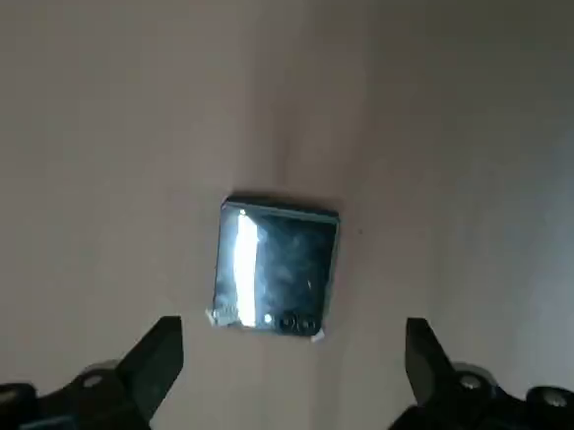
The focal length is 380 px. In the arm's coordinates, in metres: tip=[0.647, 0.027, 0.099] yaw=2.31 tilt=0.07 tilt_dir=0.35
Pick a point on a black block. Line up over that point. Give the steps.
Black block: at (276, 267)
Spot straight below the gripper: (309, 254)
Error right in the image: about -0.022 m
Error up in the image: about -0.009 m
Image right, in the arm's axes = (cos(yaw), sin(yaw)) = (cos(2.31), sin(2.31)) = (-0.674, 0.739)
Image up, in the arm's axes = (-sin(yaw), cos(yaw)) = (-0.739, -0.674)
Move = error right * image right + error up * image up = -0.022 * (-0.674, 0.739) + (-0.009) * (-0.739, -0.674) = (0.021, -0.010) m
Goal = tip + move = (0.647, 0.027) + (0.021, -0.010) = (0.668, 0.017) m
Length of the move = sqrt(0.021^2 + (-0.010)^2) = 0.023 m
Lined up before moving (within 0.02 m)? 0.023 >= 0.02, so no
